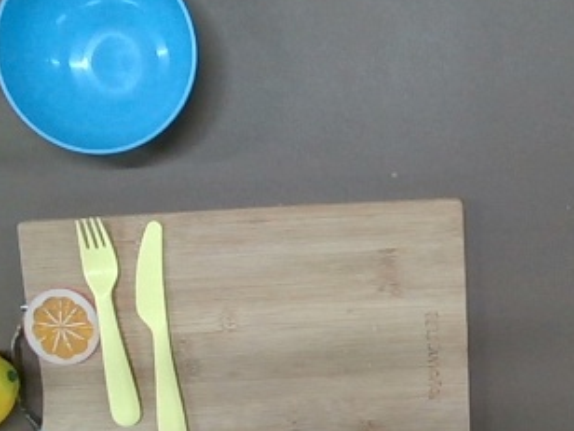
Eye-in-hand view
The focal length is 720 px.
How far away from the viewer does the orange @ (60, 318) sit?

53.9 cm

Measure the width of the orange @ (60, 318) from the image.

5.5 cm

